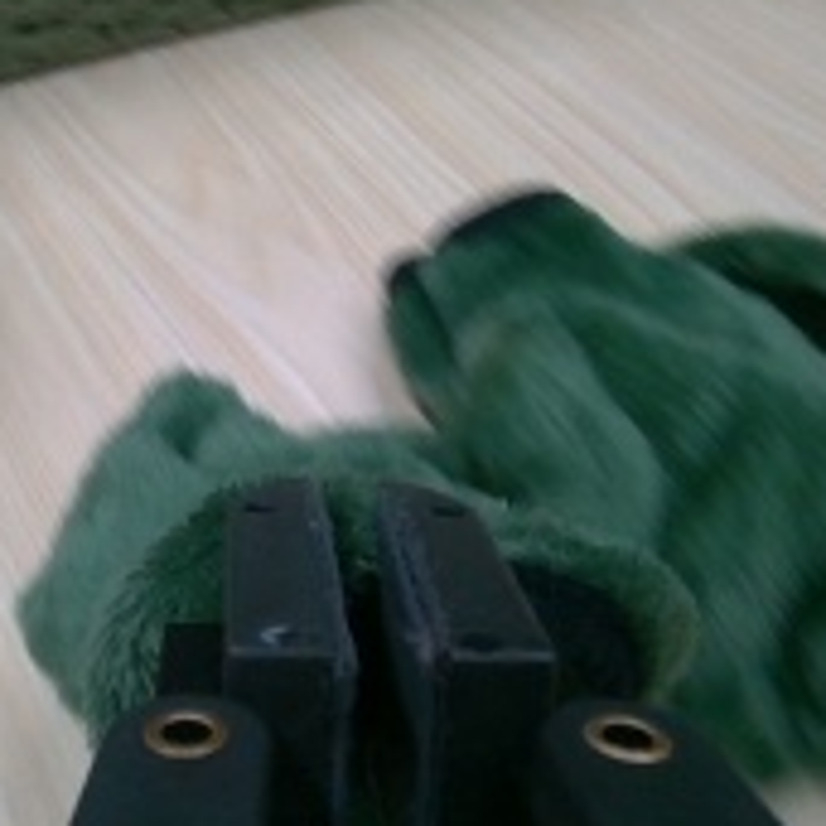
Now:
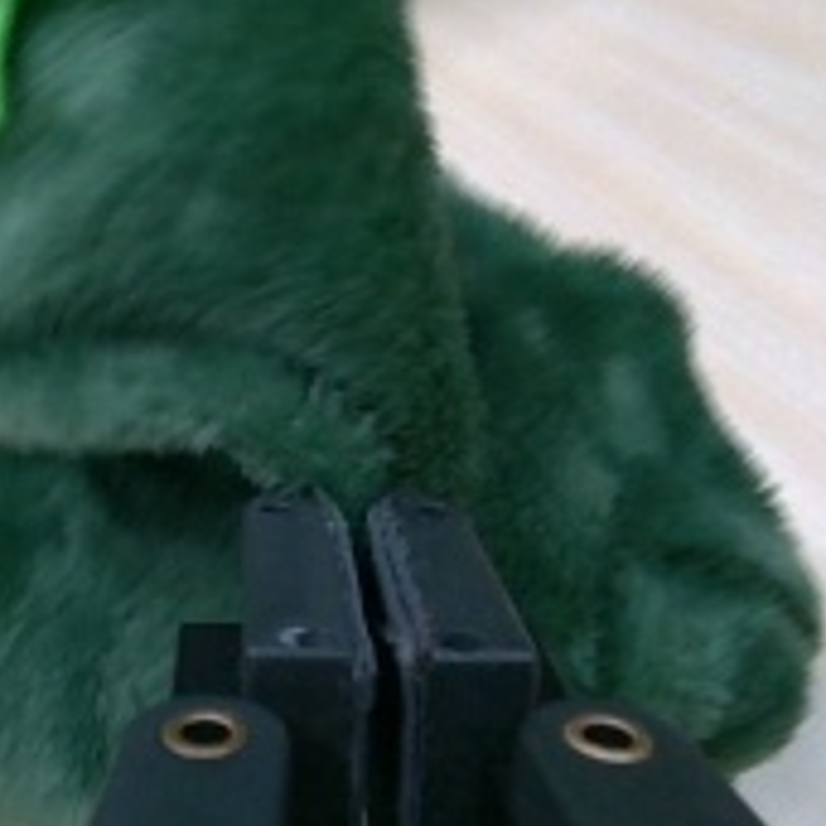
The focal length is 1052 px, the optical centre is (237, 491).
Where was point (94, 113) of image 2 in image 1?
moved
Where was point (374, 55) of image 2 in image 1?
moved
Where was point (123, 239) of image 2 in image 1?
moved
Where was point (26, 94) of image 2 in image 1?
moved
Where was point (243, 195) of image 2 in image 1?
moved
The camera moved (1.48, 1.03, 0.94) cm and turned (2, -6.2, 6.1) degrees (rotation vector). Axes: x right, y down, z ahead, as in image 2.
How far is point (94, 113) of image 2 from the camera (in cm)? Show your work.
In image 1: it moved, so can't triangulate
Depth ≈ 11.6 cm
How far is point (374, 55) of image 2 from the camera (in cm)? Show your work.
In image 1: it moved, so can't triangulate
Depth ≈ 10.0 cm
